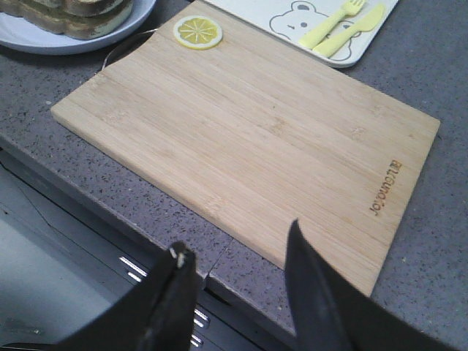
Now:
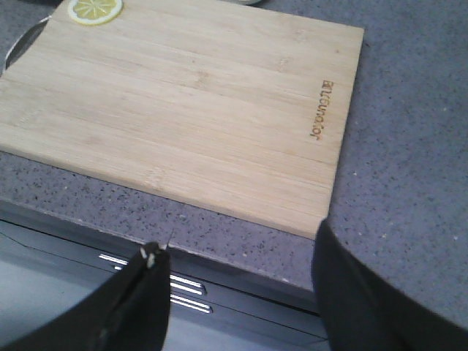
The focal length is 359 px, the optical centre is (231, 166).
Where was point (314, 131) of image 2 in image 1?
[373, 206]
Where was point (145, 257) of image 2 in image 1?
on the gripper
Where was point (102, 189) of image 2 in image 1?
[162, 201]
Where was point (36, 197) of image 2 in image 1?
[100, 190]
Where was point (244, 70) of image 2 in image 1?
[319, 128]
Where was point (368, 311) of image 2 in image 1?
on the gripper
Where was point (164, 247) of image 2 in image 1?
[204, 275]
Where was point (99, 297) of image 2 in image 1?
on the gripper
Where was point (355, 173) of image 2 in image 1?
[403, 259]
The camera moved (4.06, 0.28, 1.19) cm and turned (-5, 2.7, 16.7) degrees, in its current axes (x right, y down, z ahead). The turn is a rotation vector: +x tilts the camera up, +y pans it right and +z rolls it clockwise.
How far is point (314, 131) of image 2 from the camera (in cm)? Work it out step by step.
In image 1: (373, 206)
Lens distortion: small
Without the rotation = (373, 206) rotated by (5, -2.7, -16.7) degrees = (355, 135)
Shift in x = 355 - 314 = 41 px
Pixels from centre = 355 - 231 = 124 px
Depth = (focal length * move right - pixels from centre * move ahead) / shift = (359 * 4.06 - 124 * 1.19) / 41 = (1457.54 - 147.56) / 41 = 1309.98 / 41 = 32.0 cm
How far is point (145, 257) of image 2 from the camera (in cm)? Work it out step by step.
In image 1: it moves with the camera, so can't triangulate
Estimated depth: about 9.9 cm
